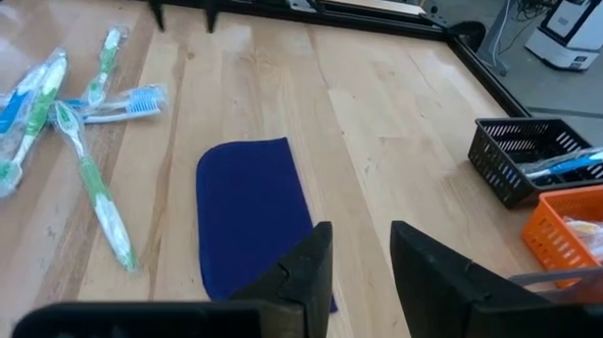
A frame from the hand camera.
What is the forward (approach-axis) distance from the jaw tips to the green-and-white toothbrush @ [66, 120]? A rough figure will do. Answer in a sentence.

The approach depth from the fingertips to the green-and-white toothbrush @ [66, 120] is about 8 inches.

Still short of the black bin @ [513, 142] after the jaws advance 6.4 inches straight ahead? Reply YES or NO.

YES

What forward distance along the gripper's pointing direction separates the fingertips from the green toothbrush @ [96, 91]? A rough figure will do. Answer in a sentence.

Ignoring sideways offset, the green toothbrush @ [96, 91] is ahead of the fingertips along the gripper's axis by 10 inches.

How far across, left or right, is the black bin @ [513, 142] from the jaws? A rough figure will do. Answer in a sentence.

To line the gripper up with the black bin @ [513, 142], it needs to move 9 inches right.

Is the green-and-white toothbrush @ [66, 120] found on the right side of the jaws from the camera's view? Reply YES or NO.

NO

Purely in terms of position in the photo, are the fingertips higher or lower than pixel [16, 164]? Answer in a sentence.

The fingertips are lower in the photo.

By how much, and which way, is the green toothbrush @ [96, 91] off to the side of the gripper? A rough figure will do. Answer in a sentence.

The left/right gap between the gripper fingers and the green toothbrush @ [96, 91] measures 10 inches left.

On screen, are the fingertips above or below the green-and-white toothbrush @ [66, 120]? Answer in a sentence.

In the picture, the fingertips are below the green-and-white toothbrush @ [66, 120].

